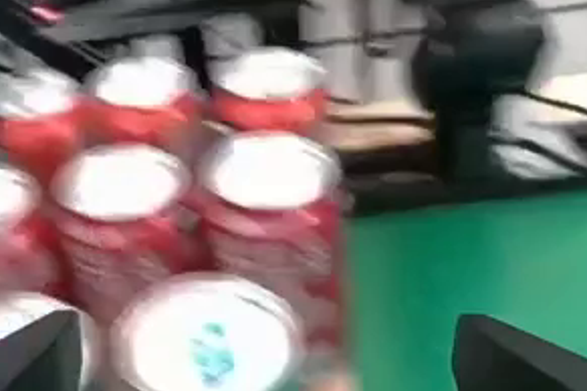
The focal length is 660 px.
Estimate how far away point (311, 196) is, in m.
0.26
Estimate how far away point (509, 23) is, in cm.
44.5
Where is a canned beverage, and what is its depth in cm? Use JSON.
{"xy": [271, 198], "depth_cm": 26.5}
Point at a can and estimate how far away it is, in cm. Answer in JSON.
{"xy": [204, 337], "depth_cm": 19.9}
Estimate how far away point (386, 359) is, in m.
0.40
